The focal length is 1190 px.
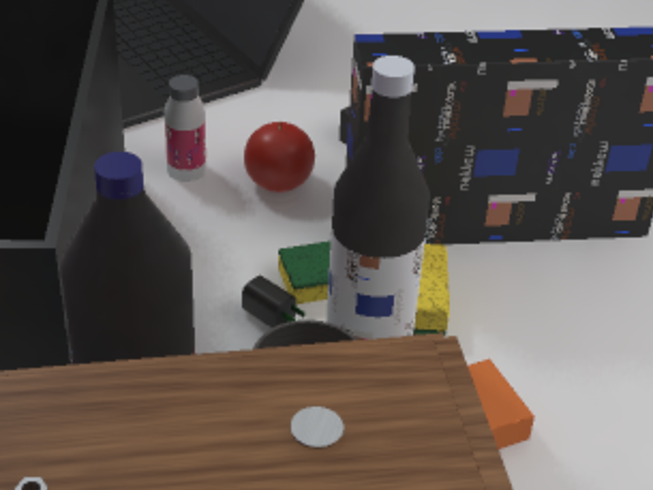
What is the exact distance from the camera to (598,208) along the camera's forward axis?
1.185m

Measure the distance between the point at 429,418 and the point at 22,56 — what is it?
28.93 inches

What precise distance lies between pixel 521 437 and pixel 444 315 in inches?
5.42

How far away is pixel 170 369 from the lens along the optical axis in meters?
0.599

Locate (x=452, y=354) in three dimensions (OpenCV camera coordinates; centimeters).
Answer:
(6.5, 5.6, 61.6)

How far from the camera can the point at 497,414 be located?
3.215 ft

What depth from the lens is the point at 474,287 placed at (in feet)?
3.757

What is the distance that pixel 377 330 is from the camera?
3.243ft

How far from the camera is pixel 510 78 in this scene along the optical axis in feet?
3.529

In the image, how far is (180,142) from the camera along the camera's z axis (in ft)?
4.017

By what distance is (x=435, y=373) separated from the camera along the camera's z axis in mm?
606

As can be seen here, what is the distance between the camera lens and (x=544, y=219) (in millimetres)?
1186

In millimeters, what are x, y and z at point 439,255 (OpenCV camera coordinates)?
(107, 10, 1129)

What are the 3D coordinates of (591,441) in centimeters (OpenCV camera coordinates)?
(22.0, 16.4, 100.1)
